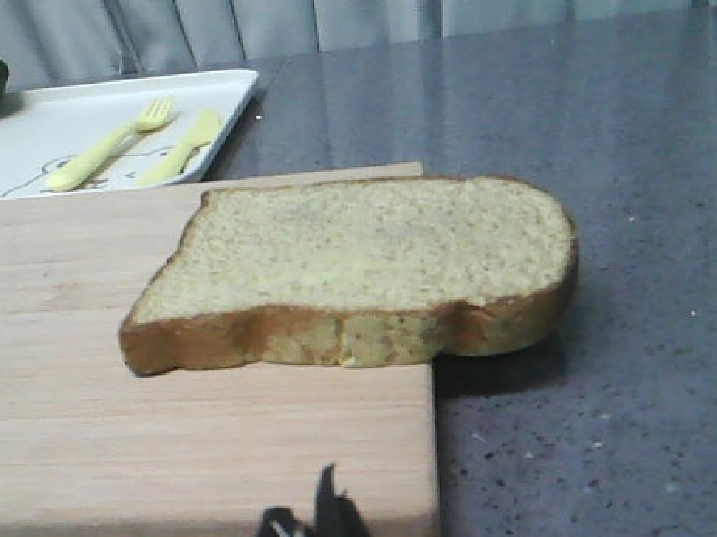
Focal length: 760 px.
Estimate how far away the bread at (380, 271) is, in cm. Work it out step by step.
Actual size ~ 14.1 cm
Edge pixels: (149, 283), (576, 262)
Apparent size = sqrt((576 - 149)**2 + (283 - 262)**2) = 428 px
Depth = focal length * actual size / apparent size = 760 * 14.1 / 428 = 25.0 cm
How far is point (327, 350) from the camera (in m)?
0.239
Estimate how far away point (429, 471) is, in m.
0.192
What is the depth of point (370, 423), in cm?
21.1
